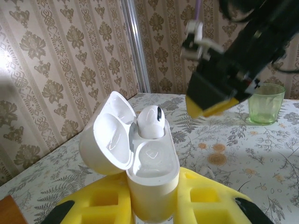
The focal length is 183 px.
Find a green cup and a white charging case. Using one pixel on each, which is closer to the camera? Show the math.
Green cup: pixel (265, 103), depth: about 43.9 cm
White charging case: pixel (152, 179), depth: about 6.5 cm
Depths: 6.5 < 43.9
Answer: white charging case
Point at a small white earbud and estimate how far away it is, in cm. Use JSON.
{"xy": [204, 170], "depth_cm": 36.1}
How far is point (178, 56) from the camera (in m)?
0.763
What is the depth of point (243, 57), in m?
0.230
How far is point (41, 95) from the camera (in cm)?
52.2
